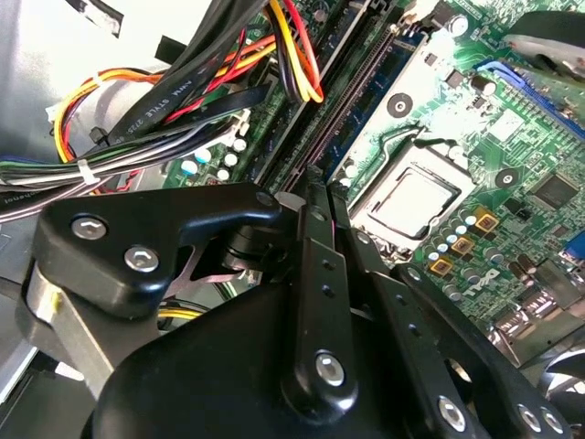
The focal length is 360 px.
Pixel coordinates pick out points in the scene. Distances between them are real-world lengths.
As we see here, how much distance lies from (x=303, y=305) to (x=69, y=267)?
4.5 centimetres

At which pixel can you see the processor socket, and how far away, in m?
(411,200), 0.190 m

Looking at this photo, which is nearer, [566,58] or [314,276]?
[314,276]

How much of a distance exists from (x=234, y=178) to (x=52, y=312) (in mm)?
116

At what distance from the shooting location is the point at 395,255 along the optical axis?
0.698 ft

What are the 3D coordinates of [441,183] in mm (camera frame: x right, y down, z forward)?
(78, -18, 187)

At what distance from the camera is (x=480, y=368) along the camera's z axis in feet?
0.296

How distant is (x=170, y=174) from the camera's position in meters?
0.186

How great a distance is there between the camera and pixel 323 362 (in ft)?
0.213

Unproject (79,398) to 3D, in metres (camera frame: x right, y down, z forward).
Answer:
(-0.126, 0.108, 0.214)

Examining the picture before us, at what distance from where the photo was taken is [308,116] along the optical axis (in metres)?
0.166

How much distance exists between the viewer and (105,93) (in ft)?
0.583

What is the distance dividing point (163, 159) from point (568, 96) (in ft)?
0.465

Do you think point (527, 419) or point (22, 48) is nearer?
point (527, 419)

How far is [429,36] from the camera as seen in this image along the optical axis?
0.141 metres

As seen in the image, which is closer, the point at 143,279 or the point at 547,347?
the point at 143,279

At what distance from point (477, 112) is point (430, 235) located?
0.069 metres

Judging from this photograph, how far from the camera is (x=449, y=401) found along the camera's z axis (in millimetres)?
66
